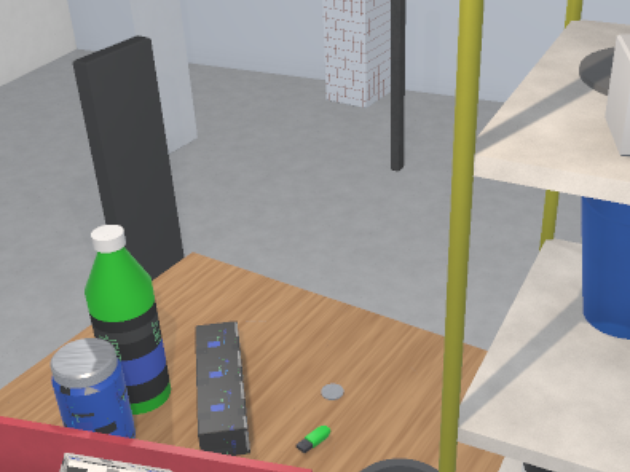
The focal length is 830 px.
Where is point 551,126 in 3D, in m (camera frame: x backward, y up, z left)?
(-0.462, 0.061, -0.133)

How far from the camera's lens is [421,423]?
83.4 cm

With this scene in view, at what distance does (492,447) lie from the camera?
1.744 ft

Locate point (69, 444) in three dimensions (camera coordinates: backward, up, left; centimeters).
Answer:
(-74.7, -18.4, 21.7)

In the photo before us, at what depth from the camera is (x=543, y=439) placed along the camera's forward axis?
52.4 centimetres

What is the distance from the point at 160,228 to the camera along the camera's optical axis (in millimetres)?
2088

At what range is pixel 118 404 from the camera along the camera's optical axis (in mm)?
791

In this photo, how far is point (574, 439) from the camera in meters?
0.52

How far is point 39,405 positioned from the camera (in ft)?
2.91

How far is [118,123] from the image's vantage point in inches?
73.99

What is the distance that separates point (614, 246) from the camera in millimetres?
563
